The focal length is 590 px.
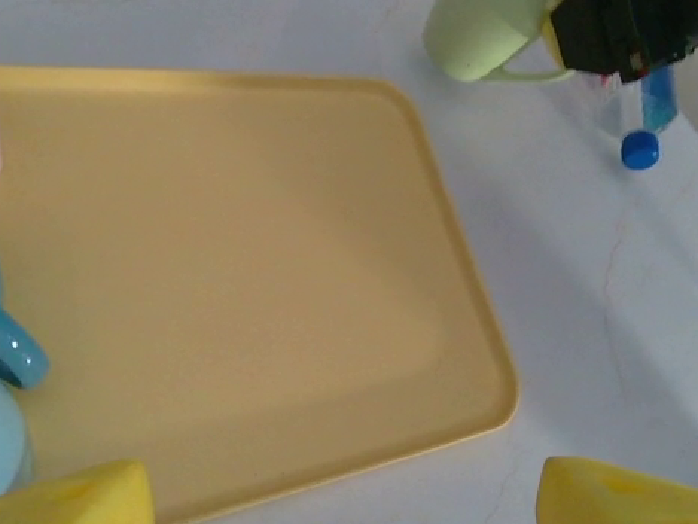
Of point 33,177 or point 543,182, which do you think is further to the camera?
point 543,182

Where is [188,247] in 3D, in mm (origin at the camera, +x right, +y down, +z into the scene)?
(-95, -8, 342)

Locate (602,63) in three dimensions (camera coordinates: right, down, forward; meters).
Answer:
(0.154, -0.121, 0.359)

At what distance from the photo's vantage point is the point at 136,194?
34.4 centimetres

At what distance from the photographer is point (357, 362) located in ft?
1.162

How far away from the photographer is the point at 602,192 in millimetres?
521

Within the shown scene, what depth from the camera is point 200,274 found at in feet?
1.111

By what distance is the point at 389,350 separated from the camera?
36.6 centimetres

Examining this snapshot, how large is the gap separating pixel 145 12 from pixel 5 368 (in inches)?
10.89

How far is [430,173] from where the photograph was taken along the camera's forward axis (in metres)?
0.439

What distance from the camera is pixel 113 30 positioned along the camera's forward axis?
1.278ft

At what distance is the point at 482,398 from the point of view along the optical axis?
1.238ft

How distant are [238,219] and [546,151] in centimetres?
29.4

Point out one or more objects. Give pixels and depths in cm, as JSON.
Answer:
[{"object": "table", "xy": [663, 331], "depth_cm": 47.7}, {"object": "mug", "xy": [491, 6], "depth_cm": 40.4}]

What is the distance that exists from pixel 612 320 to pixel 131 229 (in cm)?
35.9

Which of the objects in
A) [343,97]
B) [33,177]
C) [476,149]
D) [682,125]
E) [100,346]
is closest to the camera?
[100,346]

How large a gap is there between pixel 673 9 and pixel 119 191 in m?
0.321

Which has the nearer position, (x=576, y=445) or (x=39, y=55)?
(x=39, y=55)
